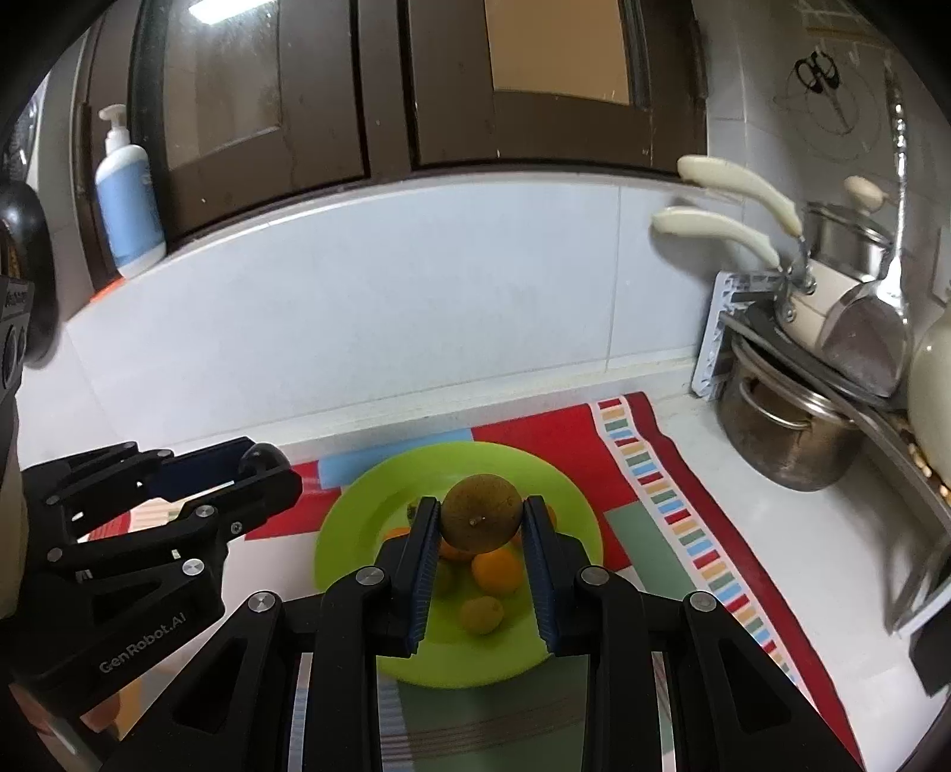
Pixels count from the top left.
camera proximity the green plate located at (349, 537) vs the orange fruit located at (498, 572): the orange fruit
